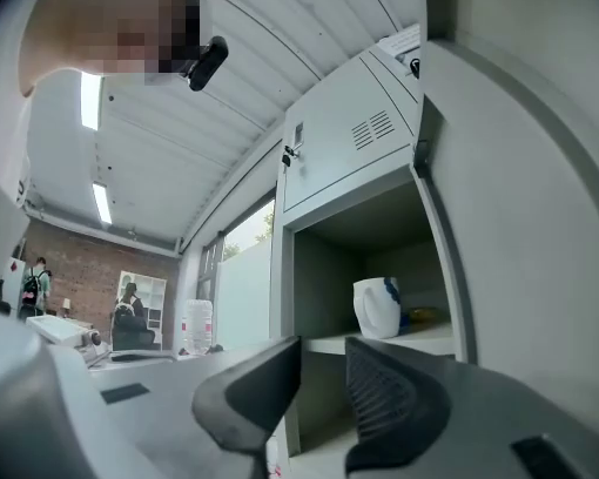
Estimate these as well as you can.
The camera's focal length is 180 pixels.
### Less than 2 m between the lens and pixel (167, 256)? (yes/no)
no

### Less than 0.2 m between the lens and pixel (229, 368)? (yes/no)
yes

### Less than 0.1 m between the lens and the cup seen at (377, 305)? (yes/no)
no

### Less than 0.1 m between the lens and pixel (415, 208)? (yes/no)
no

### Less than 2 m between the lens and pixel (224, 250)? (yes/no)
no

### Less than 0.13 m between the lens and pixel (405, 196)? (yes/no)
no

